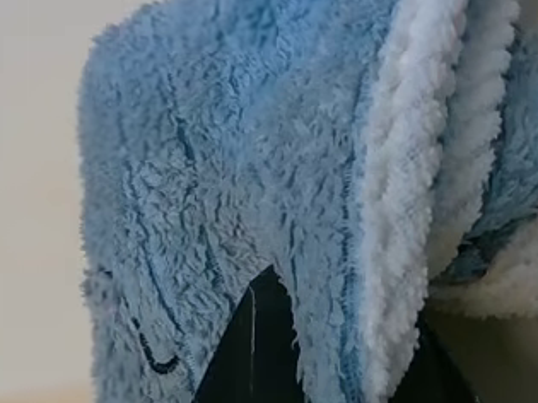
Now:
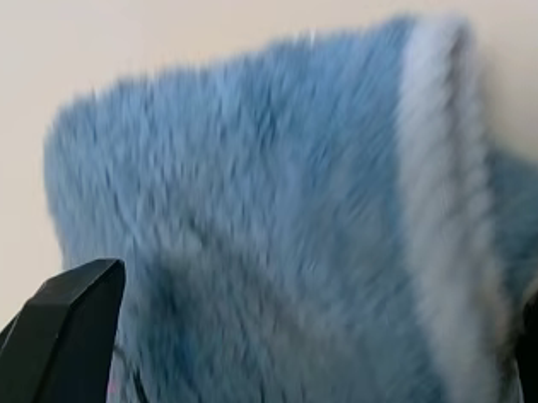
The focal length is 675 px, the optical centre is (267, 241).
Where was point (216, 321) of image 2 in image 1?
moved
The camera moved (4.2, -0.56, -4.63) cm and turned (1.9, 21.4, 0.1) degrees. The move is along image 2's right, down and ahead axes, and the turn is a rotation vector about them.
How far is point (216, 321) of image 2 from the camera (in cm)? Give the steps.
Same point in image 1: it moved, so can't triangulate
Depth ≈ 12.6 cm
